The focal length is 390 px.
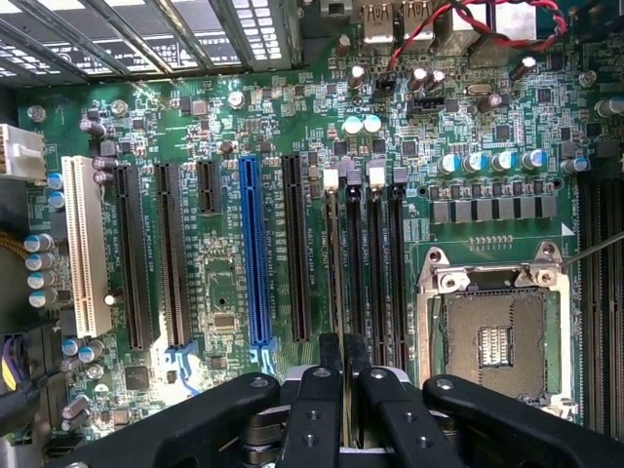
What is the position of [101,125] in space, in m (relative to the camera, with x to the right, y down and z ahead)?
(-0.105, -0.057, 0.190)

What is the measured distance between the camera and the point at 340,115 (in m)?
0.19

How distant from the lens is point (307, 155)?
0.626 ft

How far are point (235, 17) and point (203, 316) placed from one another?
5.38 inches

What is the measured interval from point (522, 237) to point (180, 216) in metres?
0.17

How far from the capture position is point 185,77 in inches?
7.49

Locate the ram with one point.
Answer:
(333, 263)

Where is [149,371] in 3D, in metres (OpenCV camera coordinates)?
(-0.084, 0.070, 0.199)

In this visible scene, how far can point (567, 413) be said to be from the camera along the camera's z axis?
19.2cm

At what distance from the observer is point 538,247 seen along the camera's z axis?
0.19 metres

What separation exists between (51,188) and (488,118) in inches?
8.77

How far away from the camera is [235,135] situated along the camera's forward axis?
7.53 inches

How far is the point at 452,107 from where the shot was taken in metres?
0.19

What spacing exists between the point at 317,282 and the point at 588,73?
0.17 meters

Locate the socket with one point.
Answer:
(494,341)

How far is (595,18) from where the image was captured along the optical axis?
7.02 inches

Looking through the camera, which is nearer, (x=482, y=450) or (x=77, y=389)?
(x=482, y=450)

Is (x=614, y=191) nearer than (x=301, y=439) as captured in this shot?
No
